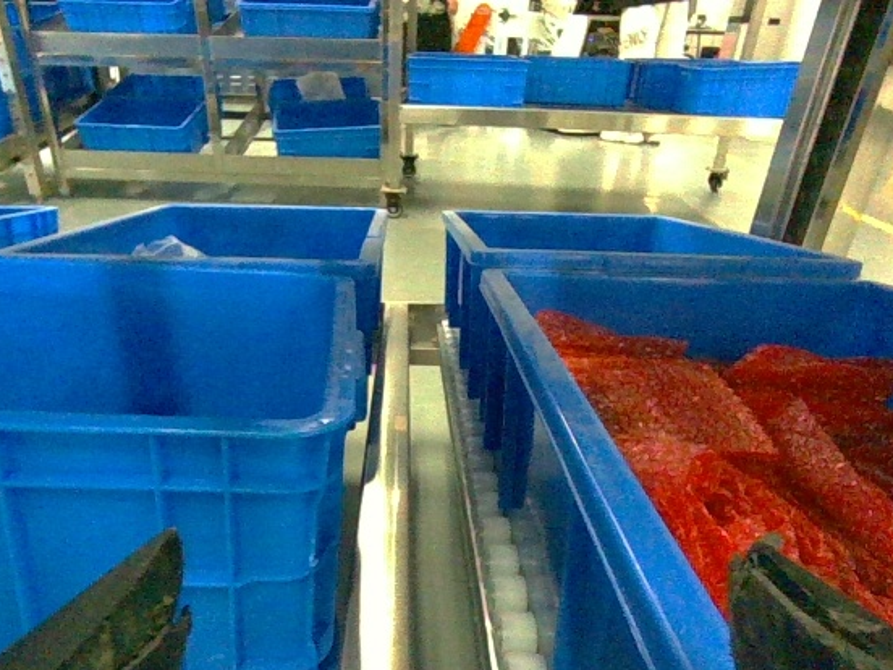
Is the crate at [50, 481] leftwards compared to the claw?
Yes.

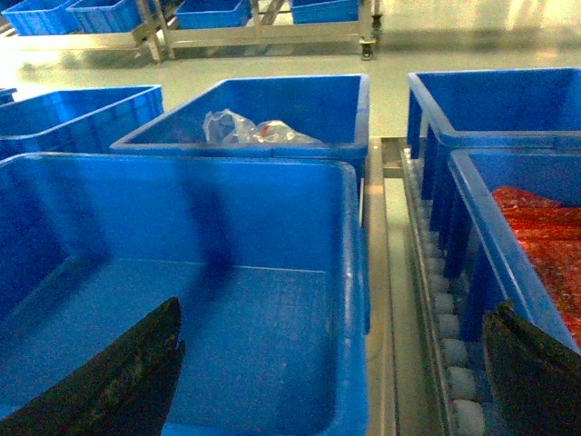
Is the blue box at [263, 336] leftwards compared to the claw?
Yes.

